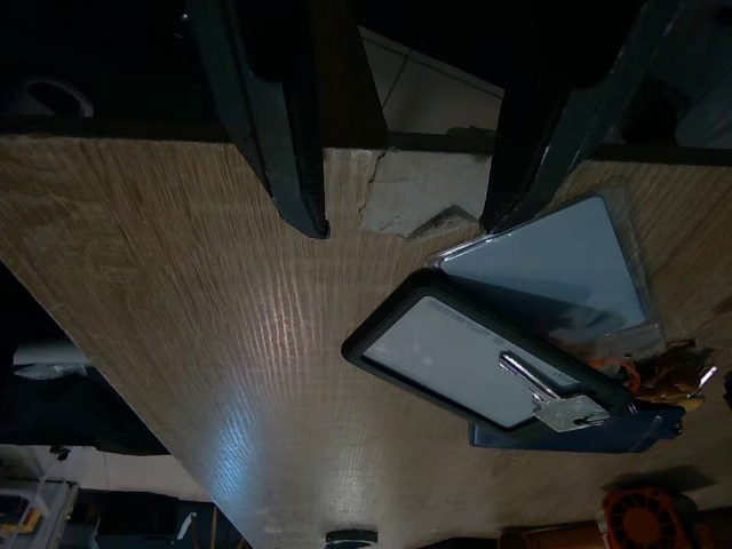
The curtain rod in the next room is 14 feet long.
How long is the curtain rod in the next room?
The curtain rod is 14 feet long.

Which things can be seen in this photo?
A wood-grain table, two dark gripper fingers, a black-framed flat object with a metal key on it, a clear sleeve with a pale blue card, a dark blue flat item and an orange fan-like part are in view.

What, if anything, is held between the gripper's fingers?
Nothing, the fingers are open

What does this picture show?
A gripper's two dark fingers reach over the edge of a dimly lit wood-grain table, where a key rests on a black-framed object beside a few other small items.

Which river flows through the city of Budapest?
The Danube flows through Budapest.

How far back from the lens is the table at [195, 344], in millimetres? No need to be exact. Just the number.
213

